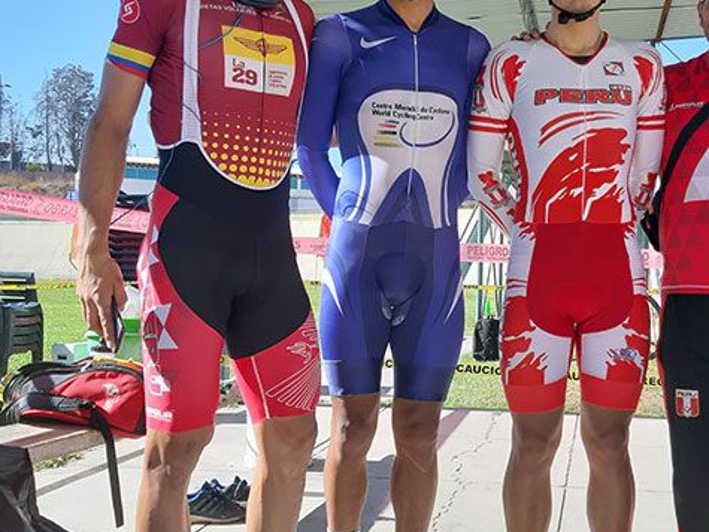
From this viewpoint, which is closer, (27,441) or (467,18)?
(27,441)

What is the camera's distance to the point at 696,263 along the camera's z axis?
2.67m

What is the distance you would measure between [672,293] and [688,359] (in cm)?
21

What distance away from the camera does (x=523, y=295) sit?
2.73 meters

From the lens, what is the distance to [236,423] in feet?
21.5

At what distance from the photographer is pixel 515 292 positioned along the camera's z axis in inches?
108

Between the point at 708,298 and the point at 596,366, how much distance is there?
400 mm

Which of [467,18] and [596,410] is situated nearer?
[596,410]

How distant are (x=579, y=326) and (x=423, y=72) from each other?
929 millimetres

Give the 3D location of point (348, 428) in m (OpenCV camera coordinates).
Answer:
(-0.01, 0.49, 2.81)

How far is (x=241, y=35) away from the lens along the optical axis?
8.38 feet

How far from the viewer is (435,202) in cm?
284

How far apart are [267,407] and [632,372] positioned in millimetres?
1071

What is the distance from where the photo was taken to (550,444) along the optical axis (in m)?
2.71

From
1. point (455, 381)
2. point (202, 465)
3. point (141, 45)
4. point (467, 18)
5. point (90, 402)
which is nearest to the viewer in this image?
point (141, 45)

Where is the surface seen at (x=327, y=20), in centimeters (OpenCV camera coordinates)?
(-8, -78, 287)

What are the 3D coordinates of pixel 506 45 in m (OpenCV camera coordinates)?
(0.48, -0.69, 2.77)

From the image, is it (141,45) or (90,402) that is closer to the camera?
(141,45)

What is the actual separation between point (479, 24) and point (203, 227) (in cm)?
1411

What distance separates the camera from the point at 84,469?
515 centimetres

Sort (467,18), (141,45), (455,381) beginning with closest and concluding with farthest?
(141,45)
(455,381)
(467,18)

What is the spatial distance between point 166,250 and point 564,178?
1.18 m

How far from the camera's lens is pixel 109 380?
3030 mm
